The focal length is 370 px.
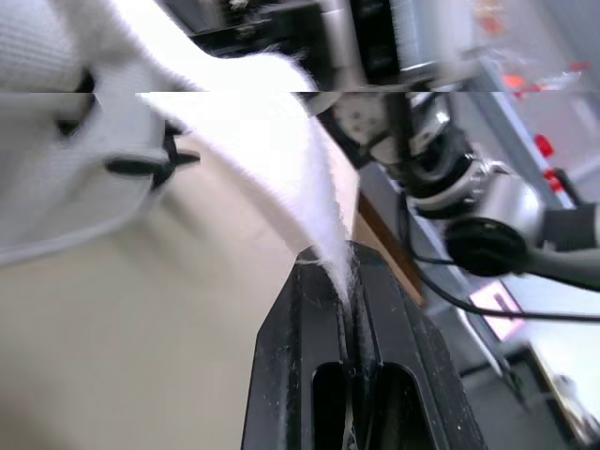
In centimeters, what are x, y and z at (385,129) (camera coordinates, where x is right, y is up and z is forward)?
(5.4, 6.2, 23.7)

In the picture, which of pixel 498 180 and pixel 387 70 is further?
pixel 498 180

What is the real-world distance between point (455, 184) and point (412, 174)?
33mm

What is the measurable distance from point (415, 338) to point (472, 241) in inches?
8.95

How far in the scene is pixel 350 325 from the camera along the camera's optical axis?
69 millimetres

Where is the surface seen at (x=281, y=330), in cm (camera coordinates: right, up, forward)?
(-0.3, -1.8, 6.5)

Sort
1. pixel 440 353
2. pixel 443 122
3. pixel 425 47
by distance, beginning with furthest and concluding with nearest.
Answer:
pixel 443 122
pixel 425 47
pixel 440 353

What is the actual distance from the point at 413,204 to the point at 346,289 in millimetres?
225

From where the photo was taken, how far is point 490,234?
0.844 feet

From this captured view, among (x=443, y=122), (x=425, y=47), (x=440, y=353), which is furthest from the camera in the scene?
(x=443, y=122)

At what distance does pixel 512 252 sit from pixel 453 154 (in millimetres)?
82

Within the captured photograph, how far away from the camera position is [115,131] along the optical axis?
11.1cm

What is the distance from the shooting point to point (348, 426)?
64 millimetres

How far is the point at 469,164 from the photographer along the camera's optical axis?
9.95 inches

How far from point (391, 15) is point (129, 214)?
0.125 metres

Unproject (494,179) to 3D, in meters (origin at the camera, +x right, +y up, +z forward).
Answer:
(0.136, 0.033, 0.259)

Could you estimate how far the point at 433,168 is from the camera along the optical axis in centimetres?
25.1

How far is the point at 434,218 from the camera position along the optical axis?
0.919 ft

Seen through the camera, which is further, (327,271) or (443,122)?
(443,122)

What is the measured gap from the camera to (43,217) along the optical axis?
112 millimetres

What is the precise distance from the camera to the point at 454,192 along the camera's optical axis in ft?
0.852
